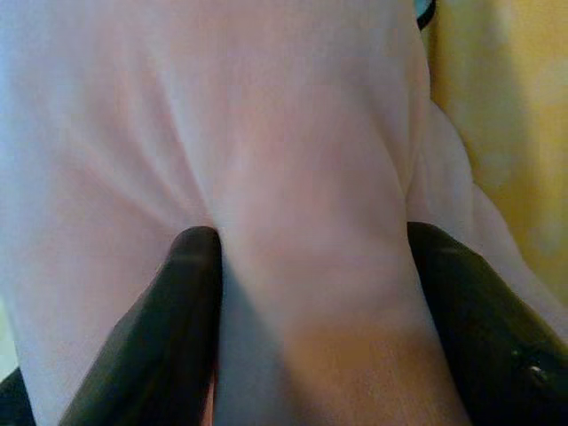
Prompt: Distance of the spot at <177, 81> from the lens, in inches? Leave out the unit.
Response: 3.2

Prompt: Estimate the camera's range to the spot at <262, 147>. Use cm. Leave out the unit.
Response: 7.6

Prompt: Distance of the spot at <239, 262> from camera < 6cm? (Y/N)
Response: N

